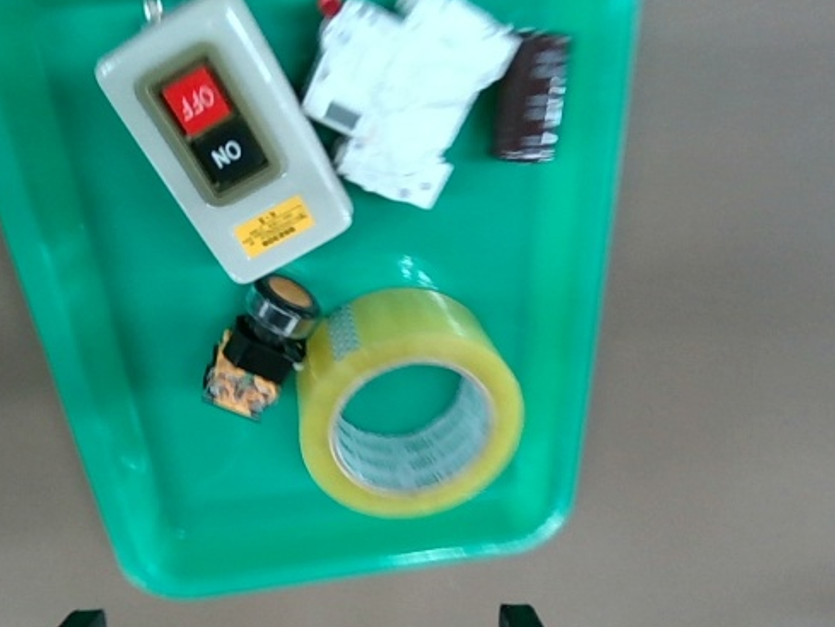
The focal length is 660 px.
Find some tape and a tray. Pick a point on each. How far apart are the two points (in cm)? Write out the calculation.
Tape: pixel (432, 468), depth ~ 35.6 cm
Tray: pixel (212, 506), depth ~ 39.4 cm
Offset in the image plane ~ 12.9 cm
Depth offset = 39.4 - 35.6 = 3.8 cm
Total distance = sqrt(offset in the image plane**2 + depth offset**2) = sqrt(12.9**2 + 3.8**2) = 13.4 cm
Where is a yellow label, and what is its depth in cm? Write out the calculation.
Location: (284, 221)
Edges: (240, 244), (307, 209)
Size in the image = sqrt((307 - 240)**2 + (244 - 209)**2) = 76 px
Actual size ~ 3.0 cm
Distance = focal length * actual size / size in the image = 660 * 3.0 / 76 = 26.1 cm
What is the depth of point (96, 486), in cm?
34.3
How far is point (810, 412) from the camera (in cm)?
41.2
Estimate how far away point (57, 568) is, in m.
0.404
